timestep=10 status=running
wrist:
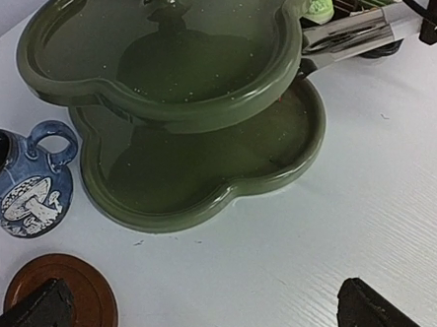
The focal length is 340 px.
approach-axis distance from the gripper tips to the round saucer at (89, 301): 3.8 inches
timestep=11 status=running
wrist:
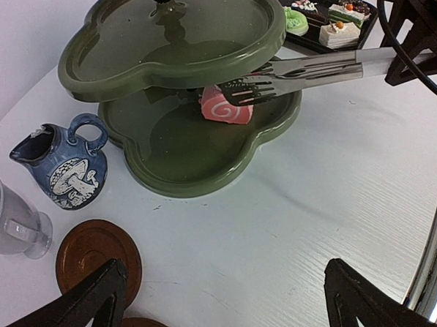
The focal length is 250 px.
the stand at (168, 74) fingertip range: 5.2 inches
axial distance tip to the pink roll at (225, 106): 8.2 inches
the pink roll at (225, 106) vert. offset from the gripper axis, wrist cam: 0.4 inches up
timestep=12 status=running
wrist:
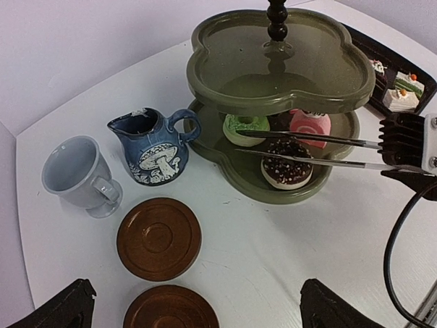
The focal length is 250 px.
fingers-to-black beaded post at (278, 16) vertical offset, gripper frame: 5.7 inches up
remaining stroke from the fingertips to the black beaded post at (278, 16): 8.4 inches
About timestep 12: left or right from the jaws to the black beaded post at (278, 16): right
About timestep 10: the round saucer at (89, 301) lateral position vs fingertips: 3.8 inches to the left
